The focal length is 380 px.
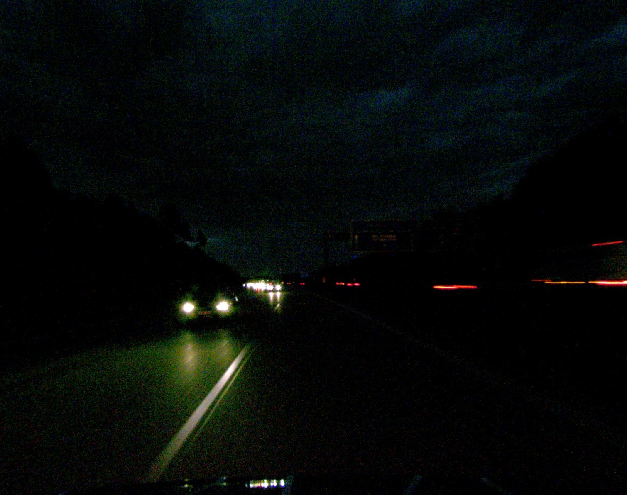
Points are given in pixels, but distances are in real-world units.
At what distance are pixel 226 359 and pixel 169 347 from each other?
2.81 metres

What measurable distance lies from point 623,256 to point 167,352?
31099mm

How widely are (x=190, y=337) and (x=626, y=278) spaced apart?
2972 centimetres

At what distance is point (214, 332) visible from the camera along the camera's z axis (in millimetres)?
12599

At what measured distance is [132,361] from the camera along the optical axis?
808 cm

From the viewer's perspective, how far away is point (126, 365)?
7704 mm

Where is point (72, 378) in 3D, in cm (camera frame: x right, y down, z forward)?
(-460, 246, 670)

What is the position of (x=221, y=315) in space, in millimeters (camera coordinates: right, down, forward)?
(-3639, 2625, 14429)

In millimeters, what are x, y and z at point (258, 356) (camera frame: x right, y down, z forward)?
(-1301, 2473, 8400)

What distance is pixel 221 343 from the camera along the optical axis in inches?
409

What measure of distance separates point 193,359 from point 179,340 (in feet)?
11.0

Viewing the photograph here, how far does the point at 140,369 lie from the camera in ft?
23.9

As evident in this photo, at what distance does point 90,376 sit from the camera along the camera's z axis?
6808mm

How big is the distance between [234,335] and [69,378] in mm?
5531

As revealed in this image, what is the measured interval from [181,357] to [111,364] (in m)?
1.49

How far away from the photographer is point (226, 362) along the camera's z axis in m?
7.78

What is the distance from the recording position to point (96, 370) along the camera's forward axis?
7332 mm

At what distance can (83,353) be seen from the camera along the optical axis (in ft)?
30.6
